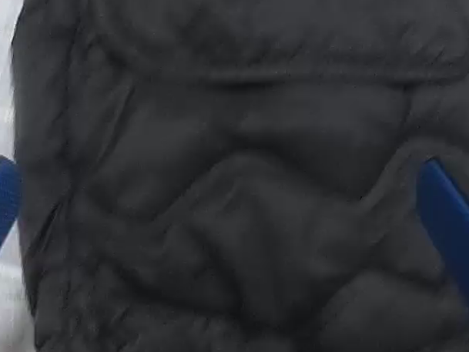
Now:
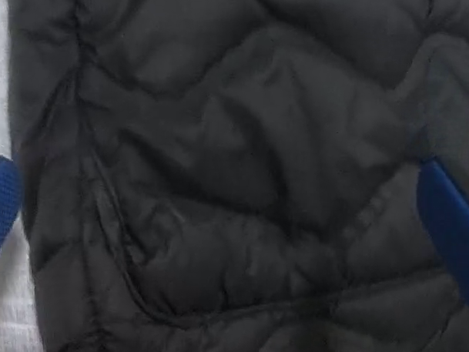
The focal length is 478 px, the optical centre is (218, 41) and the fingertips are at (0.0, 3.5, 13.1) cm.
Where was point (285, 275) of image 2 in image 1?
out of view
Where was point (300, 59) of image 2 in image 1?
[261, 186]
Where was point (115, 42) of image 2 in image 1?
[98, 175]
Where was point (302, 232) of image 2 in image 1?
[261, 330]
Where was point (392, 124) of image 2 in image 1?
[349, 240]
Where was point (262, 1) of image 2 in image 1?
[227, 134]
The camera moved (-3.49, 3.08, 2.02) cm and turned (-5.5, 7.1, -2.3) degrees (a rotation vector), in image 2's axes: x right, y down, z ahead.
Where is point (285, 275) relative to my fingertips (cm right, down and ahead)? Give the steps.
In image 1: out of view, so can't triangulate
Depth ≈ 13.3 cm
Right of the camera ≈ 2.0 cm
Down from the camera ≈ 7.2 cm
From the fingertips = (right, down, depth) − fingertips = (2.0, 7.2, 13.3) − (0.0, 3.5, 13.1) = (2.0, 3.7, 0.2) cm
If I closed now, would that point be between the fingertips? no
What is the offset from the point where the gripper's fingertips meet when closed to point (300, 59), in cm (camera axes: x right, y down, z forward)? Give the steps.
In image 1: (261, 186)
Lens distortion: small
Without the rotation = (261, 186) rotated by (5.5, -7.1, 2.3) degrees = (197, 137)
Disparity in x = 197 − 300 = -103 px
Pixels from centre = 197 − 218 = -21 px
Depth = (focal length × move right − pixels from centre × move ahead) / disparity = (478 × (-3.49) − (-21) × 2.02) / (-103) = (-1668.22 − (-42.42)) / (-103) = -1625.8 / (-103) = 15.8 cm
Right of the camera = (x − centre x) × depth / focal length = (300 − 218) × 15.8 / 478 = 2.7 cm
Down from the camera = (y − centre y) × depth / focal length = (59 − 41) × 15.8 / 478 = 0.6 cm
From the fingertips = (right, down, depth) − fingertips = (2.7, 0.6, 15.8) − (0.0, 3.5, 13.1) = (2.7, -2.9, 2.7) cm
If I closed now, would that point be between the fingertips? no
